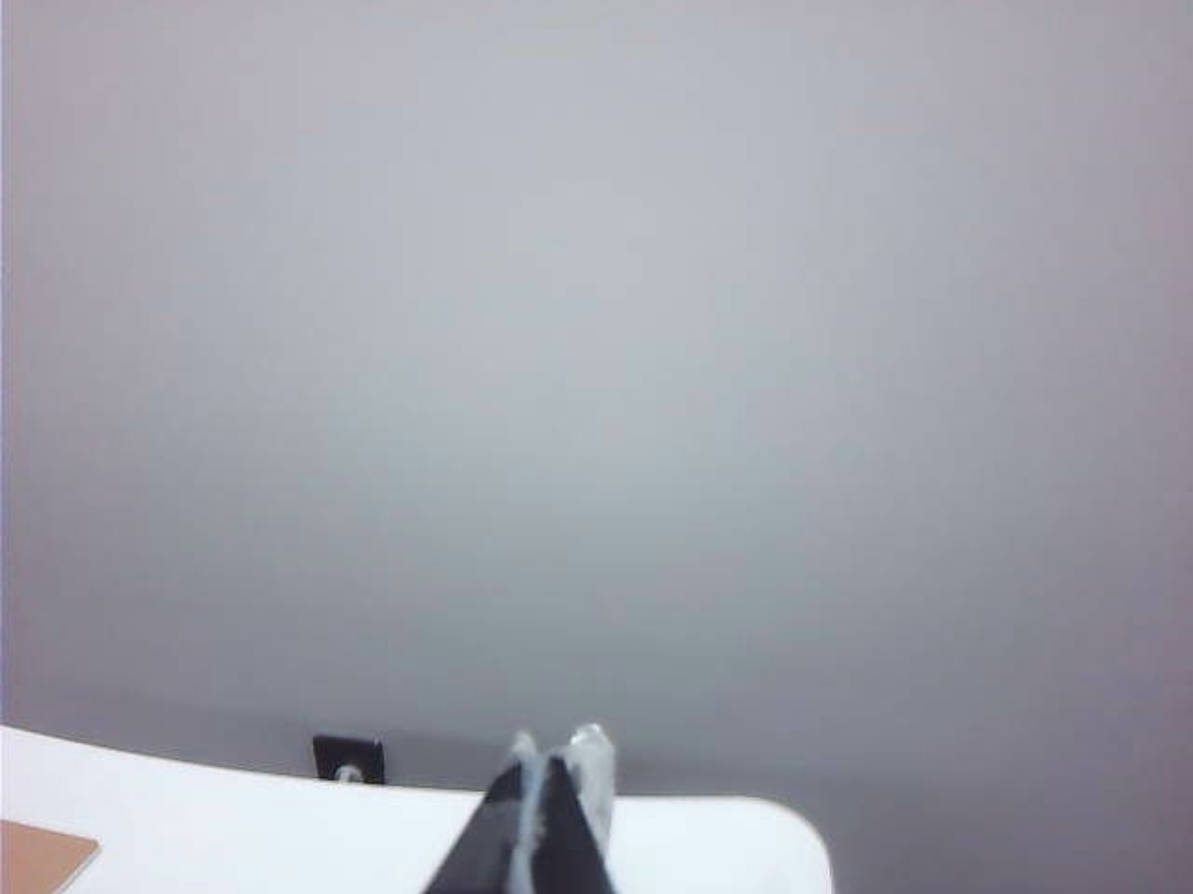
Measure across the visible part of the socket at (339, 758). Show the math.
Physical size ≈ 9.2 cm
Opposite edges: (314, 756), (385, 762)
Size in the image = √((385 − 314)² + (762 − 756)²) = 71 px
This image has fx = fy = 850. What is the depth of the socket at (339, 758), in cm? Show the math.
Depth = focal length × physical size ÷ size in the image = 850 × 9.2 ÷ 71 = 110.1 cm
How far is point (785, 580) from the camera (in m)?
0.864
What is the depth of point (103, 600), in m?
1.037
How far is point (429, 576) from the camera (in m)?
0.941
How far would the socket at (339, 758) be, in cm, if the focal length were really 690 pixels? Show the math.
Depth = focal length × physical size ÷ size in the image = 690 × 9.2 ÷ 71 = 89.4 cm
